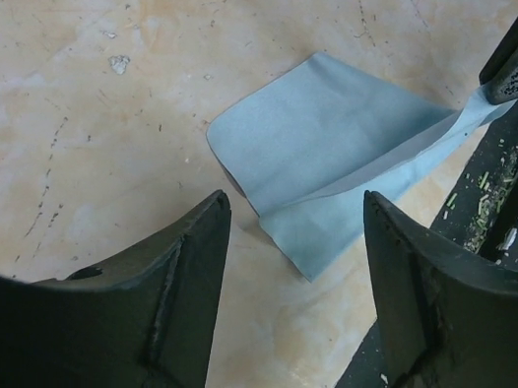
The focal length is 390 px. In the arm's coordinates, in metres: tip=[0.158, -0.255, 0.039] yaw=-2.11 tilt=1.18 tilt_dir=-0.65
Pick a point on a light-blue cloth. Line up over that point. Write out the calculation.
Light-blue cloth: pixel (330, 132)
Going straight down, the gripper lands at: (280, 212)
Error right in the picture ≈ 0.025 m
Error up in the picture ≈ 0.040 m
Picture right, in the arm's axes = (cos(yaw), sin(yaw)) = (cos(-2.11), sin(-2.11)) = (-0.513, -0.858)
Picture up, in the arm's axes = (-sin(yaw), cos(yaw)) = (0.858, -0.513)
Move = error right * picture right + error up * picture up = 0.025 * (-0.513, -0.858) + 0.040 * (0.858, -0.513) = (0.021, -0.042) m
Goal = tip + move = (0.158, -0.255) + (0.021, -0.042) = (0.179, -0.297) m
Distance to move = sqrt(0.021^2 + (-0.042)^2) = 0.047 m
Lined up already (within 0.02 m)? 0.047 >= 0.02, so no
